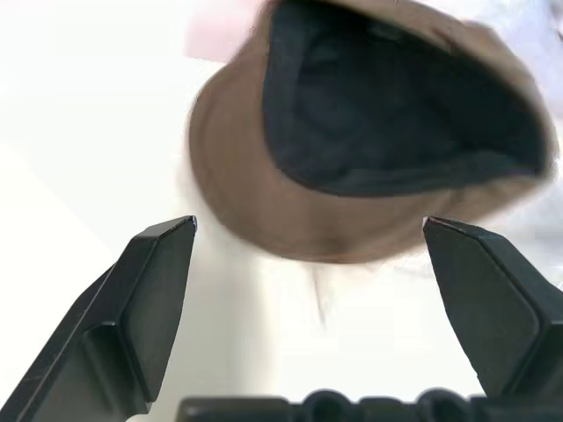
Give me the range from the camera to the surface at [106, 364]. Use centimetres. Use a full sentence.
From where the picture was taken, the surface at [106, 364] is about 6.0 centimetres away.

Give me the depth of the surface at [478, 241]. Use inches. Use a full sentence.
From the viewpoint of this photo, the surface at [478, 241] is 3.1 inches away.

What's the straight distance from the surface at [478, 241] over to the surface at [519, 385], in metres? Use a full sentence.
Between the surface at [478, 241] and the surface at [519, 385], the distance is 0.030 metres.

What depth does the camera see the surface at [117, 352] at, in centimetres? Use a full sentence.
The estimated depth of the surface at [117, 352] from the camera is 6.1 centimetres.

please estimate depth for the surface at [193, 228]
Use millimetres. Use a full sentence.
The depth of the surface at [193, 228] is 109 millimetres.

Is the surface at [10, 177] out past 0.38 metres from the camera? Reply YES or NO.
NO

